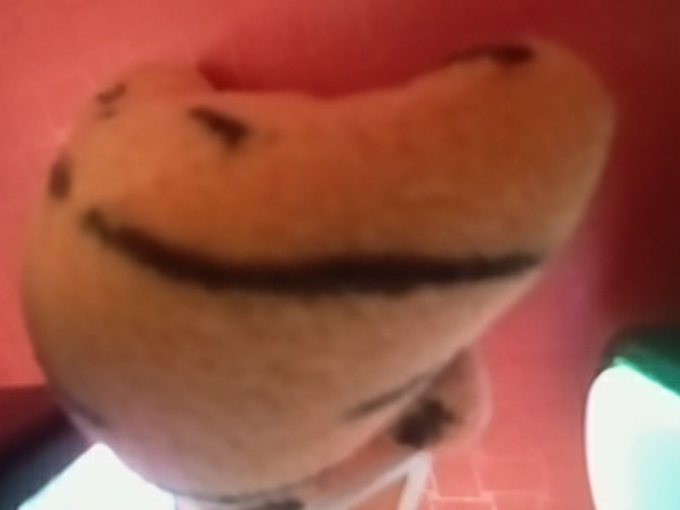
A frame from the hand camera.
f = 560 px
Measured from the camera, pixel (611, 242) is 0.08 m away.
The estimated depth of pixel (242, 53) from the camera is 0.08 m.
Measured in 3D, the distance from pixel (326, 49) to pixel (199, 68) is 0.02 m.
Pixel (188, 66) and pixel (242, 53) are 0.01 m apart.
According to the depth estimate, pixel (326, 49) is 0.08 m from the camera.
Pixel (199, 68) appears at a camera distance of 0.08 m.
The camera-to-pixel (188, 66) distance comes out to 0.08 m.
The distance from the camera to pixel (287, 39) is 0.08 m.
